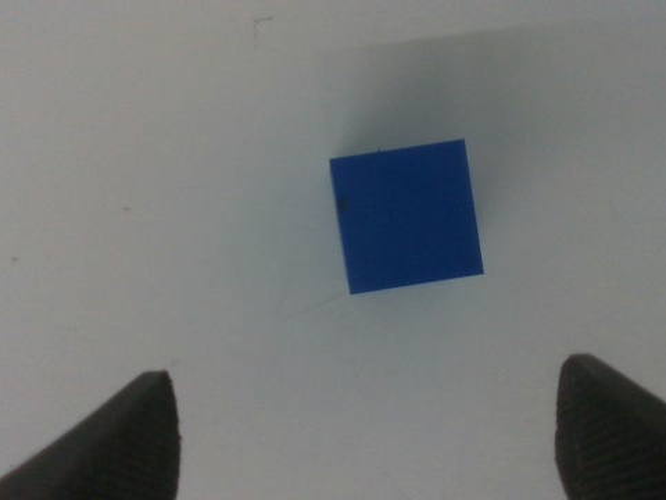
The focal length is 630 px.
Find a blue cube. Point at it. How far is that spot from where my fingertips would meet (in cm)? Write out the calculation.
Where the fingertips would meet: at (374, 414), depth ≈ 11.9 cm
Blue cube: at (404, 200), depth ≈ 22.7 cm
Ahead = object depth - fingertip depth = 22.7 - 11.9 = 10.8 cm
Right of the fingertips ≈ 1.4 cm
Down from the fingertips ≈ -4.9 cm
Total distance = sqrt(ahead^2 + right^2 + down^2) = sqrt(10.8^2 + 1.4^2 + (-4.9)^2) = 11.9 cm
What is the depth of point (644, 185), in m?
0.28
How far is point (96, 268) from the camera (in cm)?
27.2
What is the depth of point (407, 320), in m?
0.28
